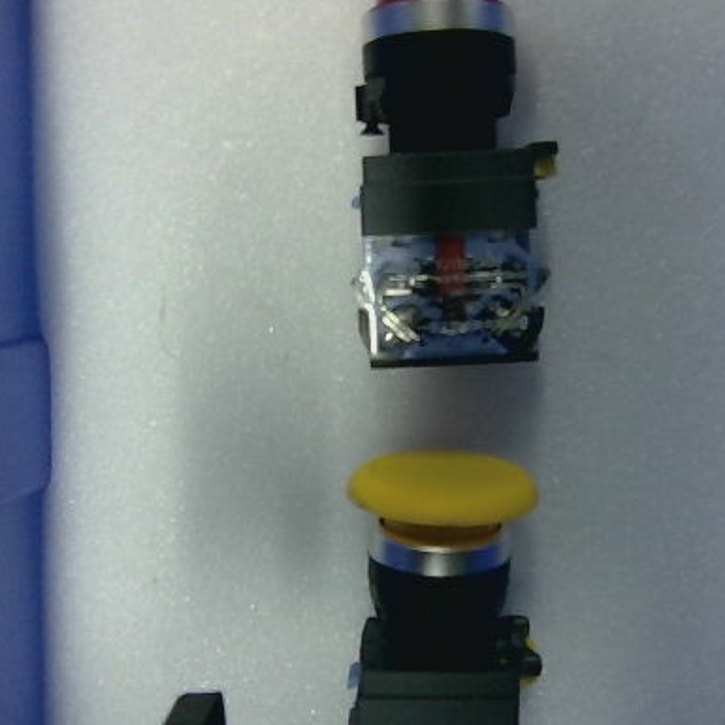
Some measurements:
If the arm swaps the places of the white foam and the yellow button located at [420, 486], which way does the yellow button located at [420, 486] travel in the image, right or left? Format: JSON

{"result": "left"}

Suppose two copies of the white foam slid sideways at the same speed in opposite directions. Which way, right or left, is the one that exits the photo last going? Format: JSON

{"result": "right"}

